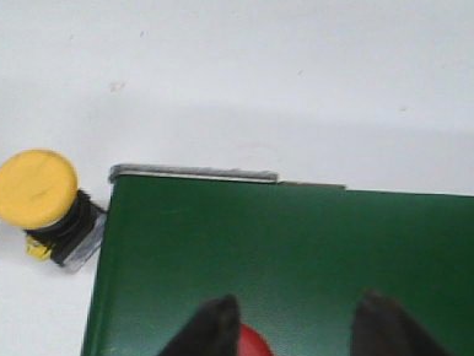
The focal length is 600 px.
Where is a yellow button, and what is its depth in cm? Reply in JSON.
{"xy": [33, 188], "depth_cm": 27.0}
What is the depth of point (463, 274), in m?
0.27
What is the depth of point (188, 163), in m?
0.36
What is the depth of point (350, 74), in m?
0.39
